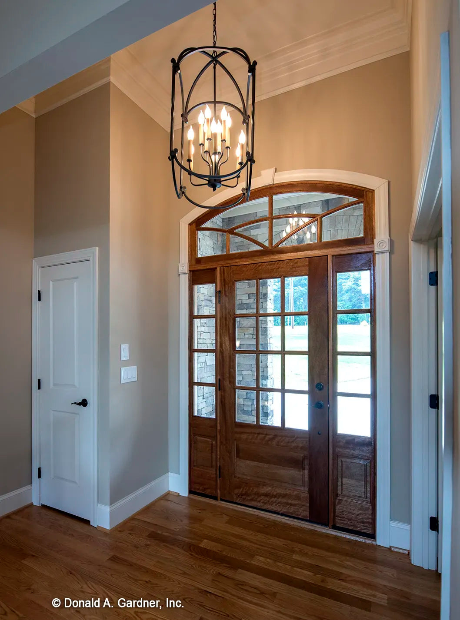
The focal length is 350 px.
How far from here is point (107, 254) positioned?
2795 mm

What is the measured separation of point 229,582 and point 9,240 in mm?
3092

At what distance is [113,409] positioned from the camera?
278 centimetres

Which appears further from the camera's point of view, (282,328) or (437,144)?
(282,328)

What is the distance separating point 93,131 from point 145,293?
1406mm

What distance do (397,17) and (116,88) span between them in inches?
83.9

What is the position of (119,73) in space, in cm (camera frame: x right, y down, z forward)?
(-90, -192, 286)

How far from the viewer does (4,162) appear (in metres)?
3.02

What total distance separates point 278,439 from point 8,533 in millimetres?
2168

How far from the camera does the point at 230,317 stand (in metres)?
3.11

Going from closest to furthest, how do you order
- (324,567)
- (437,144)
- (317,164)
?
(437,144), (324,567), (317,164)

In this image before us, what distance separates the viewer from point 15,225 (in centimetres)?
310

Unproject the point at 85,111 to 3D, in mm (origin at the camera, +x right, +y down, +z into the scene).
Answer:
(-1223, -1672, 2967)

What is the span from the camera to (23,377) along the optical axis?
3.11 m

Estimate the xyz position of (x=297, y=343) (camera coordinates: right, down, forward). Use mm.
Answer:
(543, 272, 2824)

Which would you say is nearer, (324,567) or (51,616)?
(51,616)

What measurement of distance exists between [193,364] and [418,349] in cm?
188

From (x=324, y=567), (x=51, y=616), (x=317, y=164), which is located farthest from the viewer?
(x=317, y=164)

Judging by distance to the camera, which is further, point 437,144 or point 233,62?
point 233,62

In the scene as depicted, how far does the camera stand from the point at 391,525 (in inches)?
96.0

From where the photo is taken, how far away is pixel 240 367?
120 inches

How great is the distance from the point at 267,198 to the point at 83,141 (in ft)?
5.33

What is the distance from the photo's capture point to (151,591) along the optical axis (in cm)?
205
